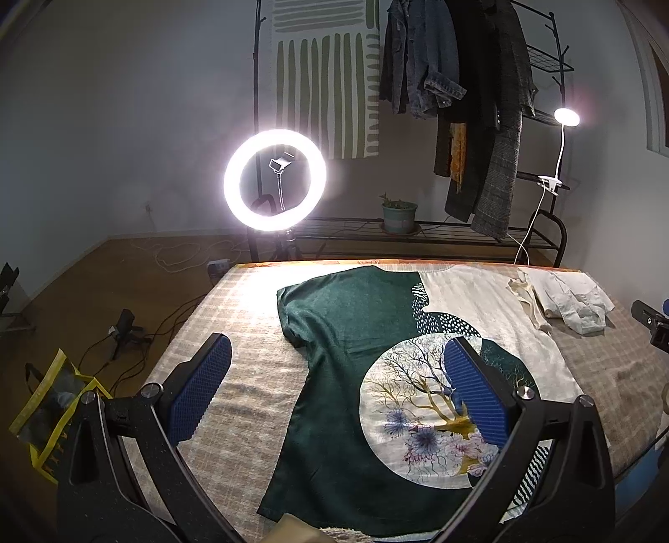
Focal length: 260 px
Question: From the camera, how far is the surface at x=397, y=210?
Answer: The camera is 102.4 cm from the surface at x=397, y=210.

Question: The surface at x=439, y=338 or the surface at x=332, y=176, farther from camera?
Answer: The surface at x=332, y=176 is deeper.

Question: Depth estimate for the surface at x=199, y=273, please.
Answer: Estimated at 127.3 cm.

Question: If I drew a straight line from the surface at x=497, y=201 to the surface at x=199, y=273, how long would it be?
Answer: Somewhere around 144.2 cm.

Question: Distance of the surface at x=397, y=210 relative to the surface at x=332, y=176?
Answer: It comes to 66.8 cm.

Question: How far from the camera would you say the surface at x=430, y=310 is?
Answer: The camera is 47.8 cm from the surface at x=430, y=310.

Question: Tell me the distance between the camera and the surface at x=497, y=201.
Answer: It's roughly 75.6 cm from the lens.

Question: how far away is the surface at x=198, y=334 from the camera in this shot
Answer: I'd say 46.0 cm.

